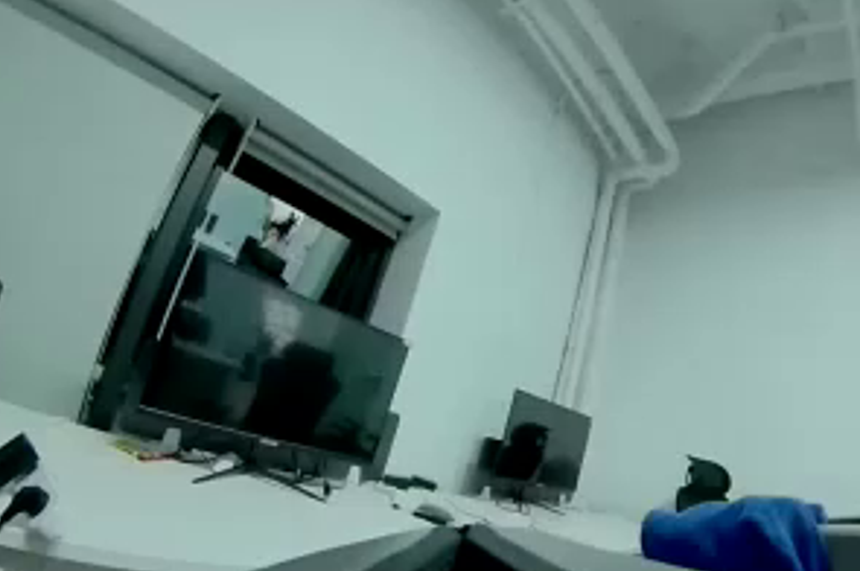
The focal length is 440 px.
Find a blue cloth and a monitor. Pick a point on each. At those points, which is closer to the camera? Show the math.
Blue cloth: pixel (762, 540), depth: about 18.6 cm
Monitor: pixel (263, 362), depth: about 95.2 cm
Compare the depths: 18.6 < 95.2
Answer: blue cloth
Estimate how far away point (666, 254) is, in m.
2.424
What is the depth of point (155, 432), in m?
0.928
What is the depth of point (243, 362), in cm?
92.0
